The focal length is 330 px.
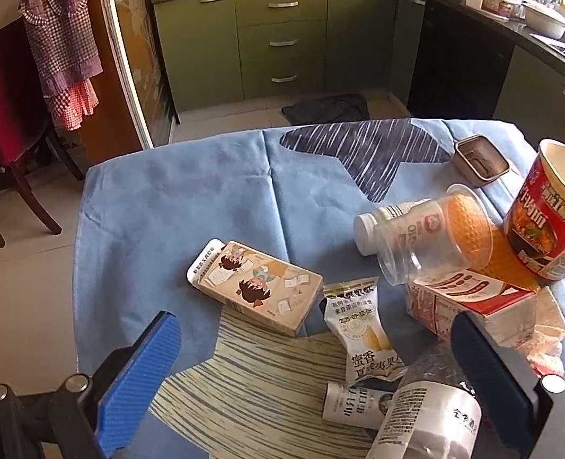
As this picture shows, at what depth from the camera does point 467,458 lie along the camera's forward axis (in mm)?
131

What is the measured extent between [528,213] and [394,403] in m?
0.222

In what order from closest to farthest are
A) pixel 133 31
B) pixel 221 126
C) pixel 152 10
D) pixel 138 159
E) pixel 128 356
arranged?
pixel 128 356 → pixel 138 159 → pixel 133 31 → pixel 152 10 → pixel 221 126

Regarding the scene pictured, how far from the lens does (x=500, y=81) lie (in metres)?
0.878

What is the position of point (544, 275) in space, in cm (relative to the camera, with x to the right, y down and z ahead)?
(26.6, 4.9, 25.3)

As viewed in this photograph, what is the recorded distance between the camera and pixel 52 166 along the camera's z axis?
1646 millimetres

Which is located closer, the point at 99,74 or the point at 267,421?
the point at 267,421

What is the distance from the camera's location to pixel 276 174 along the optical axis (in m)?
0.380

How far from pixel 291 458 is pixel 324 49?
1777 mm

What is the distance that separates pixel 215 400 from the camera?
0.233m

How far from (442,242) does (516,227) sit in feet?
0.295

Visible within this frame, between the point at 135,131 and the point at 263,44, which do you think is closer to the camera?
the point at 135,131

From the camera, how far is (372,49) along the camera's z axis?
1576 millimetres

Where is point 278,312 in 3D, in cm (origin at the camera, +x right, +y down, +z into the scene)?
(-0.4, 6.9, 26.5)

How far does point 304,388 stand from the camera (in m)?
0.235

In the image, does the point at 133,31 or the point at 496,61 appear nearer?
the point at 496,61

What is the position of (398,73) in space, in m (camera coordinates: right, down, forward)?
(0.637, -0.877, 1.597)

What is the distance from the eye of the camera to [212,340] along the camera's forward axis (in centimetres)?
26.6

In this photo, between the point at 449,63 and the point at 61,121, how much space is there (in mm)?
1567

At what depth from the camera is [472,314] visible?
0.092m

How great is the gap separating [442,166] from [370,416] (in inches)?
12.61

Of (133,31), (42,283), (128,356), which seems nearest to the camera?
(128,356)

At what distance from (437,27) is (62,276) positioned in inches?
76.99
